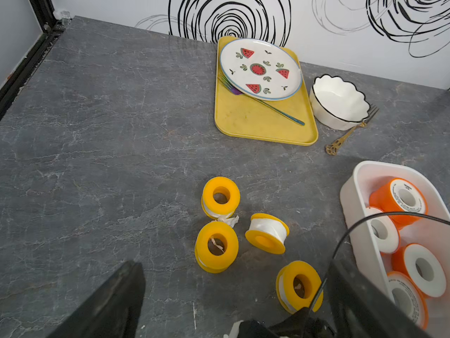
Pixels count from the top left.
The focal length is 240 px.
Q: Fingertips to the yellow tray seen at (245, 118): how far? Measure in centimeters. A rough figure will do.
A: 41 centimetres.
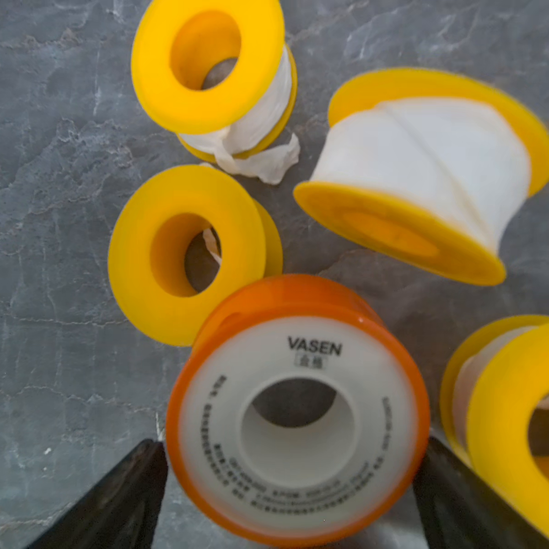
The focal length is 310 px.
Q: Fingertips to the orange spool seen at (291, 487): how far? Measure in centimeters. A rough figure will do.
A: 1 centimetre.
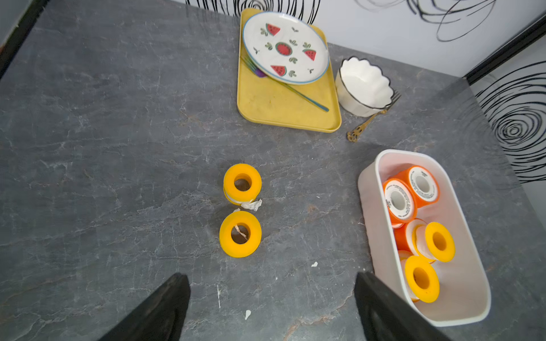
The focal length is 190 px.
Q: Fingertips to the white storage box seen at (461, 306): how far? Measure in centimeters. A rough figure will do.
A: 38 centimetres.
